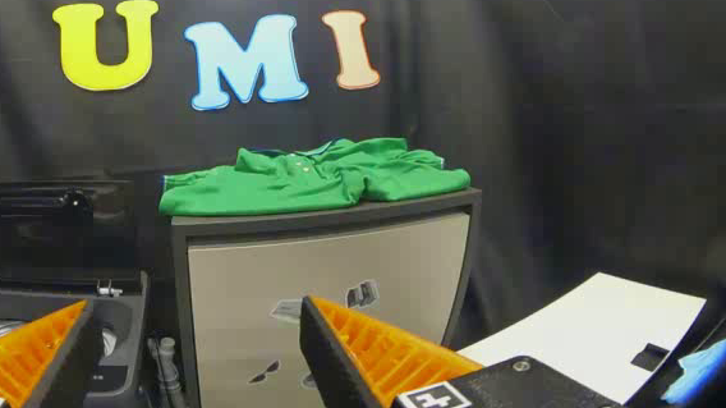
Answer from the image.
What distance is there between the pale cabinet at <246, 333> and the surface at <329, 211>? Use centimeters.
I get 21.0 cm.
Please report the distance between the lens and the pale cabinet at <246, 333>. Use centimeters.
I'd say 50.6 cm.
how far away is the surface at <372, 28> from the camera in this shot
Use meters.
Roughly 1.303 m from the viewpoint.
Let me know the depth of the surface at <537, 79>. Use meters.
Depth: 1.051 m.
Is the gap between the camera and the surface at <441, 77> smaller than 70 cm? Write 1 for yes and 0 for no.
0
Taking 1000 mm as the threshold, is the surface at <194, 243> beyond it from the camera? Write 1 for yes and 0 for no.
0
